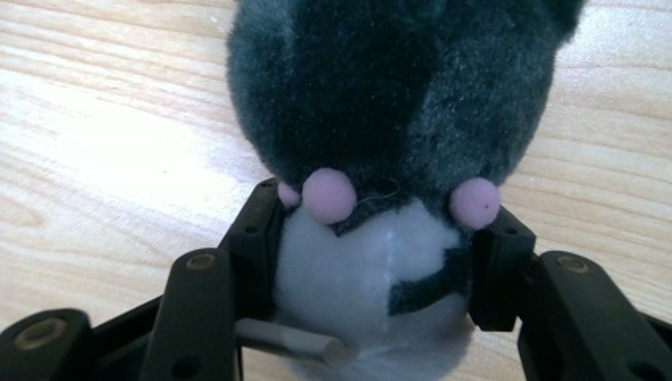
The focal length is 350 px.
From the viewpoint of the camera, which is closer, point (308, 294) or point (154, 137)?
point (308, 294)

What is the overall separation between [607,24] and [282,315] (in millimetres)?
122

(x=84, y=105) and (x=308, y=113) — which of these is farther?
(x=84, y=105)

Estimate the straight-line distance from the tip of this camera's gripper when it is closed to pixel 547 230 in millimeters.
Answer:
63

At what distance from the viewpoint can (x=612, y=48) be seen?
102 millimetres

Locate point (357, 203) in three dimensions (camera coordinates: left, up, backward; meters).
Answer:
(-0.005, -0.003, -0.074)

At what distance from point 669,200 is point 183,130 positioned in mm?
159

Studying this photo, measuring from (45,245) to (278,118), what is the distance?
0.11 meters

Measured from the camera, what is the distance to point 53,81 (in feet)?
0.36

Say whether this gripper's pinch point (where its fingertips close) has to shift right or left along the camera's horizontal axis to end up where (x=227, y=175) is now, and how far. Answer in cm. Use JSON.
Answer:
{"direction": "left", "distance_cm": 4.5}

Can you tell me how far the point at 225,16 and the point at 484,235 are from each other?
0.10 m

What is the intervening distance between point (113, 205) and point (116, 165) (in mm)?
14

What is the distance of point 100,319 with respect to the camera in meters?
0.13

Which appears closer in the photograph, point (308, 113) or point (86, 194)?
point (308, 113)

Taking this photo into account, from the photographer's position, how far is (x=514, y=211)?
114 mm

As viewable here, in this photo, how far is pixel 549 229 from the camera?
11.5cm

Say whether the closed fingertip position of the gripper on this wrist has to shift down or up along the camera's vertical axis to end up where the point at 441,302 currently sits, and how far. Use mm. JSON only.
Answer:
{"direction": "down", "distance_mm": 19}

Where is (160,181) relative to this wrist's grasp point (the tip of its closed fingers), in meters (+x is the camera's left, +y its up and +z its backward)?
(0.067, 0.009, -0.003)

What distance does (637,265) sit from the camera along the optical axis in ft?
0.38

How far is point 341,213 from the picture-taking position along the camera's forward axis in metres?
0.07

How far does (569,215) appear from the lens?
0.372 feet

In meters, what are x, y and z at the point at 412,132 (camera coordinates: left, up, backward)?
(-0.015, 0.011, -0.068)

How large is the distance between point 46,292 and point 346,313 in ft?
0.40

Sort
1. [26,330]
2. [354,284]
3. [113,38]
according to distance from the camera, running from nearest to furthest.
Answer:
[26,330], [354,284], [113,38]

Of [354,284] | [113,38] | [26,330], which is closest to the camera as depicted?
[26,330]

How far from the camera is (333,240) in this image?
0.07 m

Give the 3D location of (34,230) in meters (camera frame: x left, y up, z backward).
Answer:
(0.106, -0.014, -0.120)
